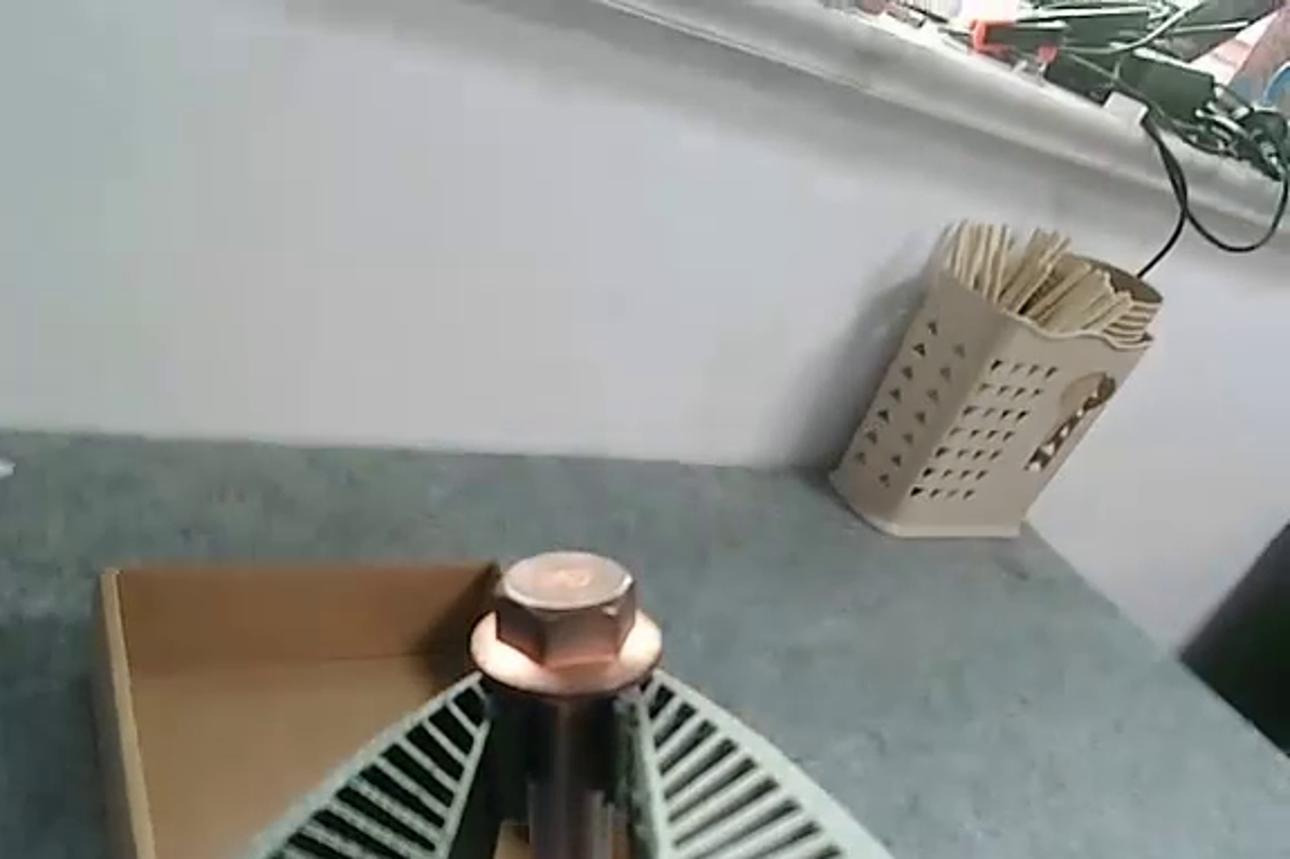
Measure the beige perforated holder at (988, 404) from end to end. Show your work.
Physical size ~ 15.4 cm
Endpoints: (924, 535), (1032, 326)
Size in the image = sqrt((1032 - 924)**2 + (535 - 326)**2) = 235 px
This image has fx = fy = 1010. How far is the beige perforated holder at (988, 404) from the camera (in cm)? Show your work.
Depth = focal length * physical size / size in the image = 1010 * 15.4 / 235 = 66.2 cm
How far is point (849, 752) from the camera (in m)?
0.469
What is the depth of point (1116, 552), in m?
0.968
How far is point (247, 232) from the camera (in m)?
0.439
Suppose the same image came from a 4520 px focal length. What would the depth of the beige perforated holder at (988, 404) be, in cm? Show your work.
Depth = focal length * physical size / size in the image = 4520 * 15.4 / 235 = 296.2 cm
